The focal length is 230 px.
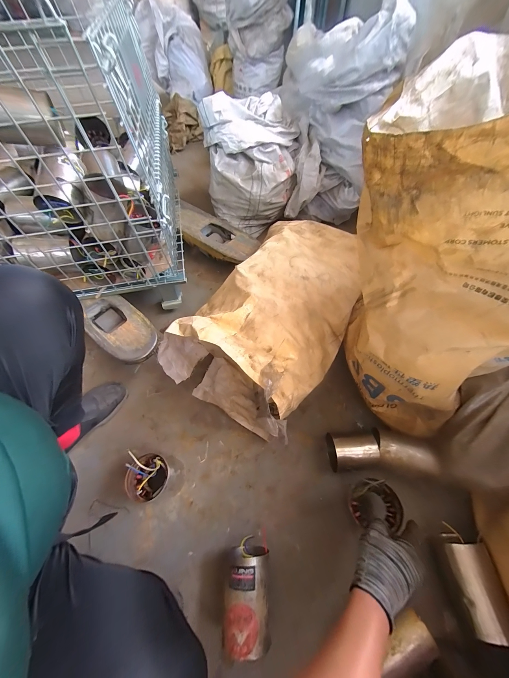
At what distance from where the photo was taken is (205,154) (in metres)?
1.486

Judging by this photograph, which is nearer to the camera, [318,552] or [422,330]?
[422,330]

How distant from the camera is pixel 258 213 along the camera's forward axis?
3.202ft

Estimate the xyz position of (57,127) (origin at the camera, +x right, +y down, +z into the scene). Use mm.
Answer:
(-443, -476, 521)

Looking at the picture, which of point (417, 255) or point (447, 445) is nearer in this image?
point (417, 255)

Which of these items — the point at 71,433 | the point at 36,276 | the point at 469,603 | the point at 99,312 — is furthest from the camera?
the point at 99,312

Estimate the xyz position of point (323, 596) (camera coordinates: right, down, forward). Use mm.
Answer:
(139, 524, 469)

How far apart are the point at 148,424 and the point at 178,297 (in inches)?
17.86

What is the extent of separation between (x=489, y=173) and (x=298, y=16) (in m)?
2.291

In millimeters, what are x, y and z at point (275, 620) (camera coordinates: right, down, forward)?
(43, 565, 463)

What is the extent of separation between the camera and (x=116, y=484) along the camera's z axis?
61.0 centimetres

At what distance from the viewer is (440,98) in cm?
32.4

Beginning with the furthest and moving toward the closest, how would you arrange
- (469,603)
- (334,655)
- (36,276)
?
1. (469,603)
2. (36,276)
3. (334,655)

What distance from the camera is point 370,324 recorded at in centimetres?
41.9

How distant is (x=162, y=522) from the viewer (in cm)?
55.9

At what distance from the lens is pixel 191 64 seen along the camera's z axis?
148.7 cm

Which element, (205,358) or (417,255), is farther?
(205,358)

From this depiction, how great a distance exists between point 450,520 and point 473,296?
518 millimetres

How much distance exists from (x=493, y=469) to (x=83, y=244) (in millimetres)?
1080

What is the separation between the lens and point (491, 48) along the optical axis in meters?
0.305

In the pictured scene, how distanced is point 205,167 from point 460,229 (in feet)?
5.283

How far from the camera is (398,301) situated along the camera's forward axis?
0.379 m

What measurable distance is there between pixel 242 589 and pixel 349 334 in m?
0.581
